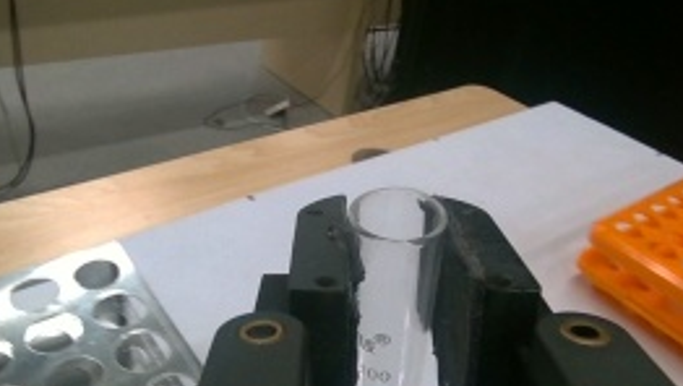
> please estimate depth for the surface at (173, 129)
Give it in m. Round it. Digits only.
1.9
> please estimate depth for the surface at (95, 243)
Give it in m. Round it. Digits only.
0.4
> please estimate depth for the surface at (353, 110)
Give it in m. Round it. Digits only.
2.0
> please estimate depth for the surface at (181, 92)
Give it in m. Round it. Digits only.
2.1
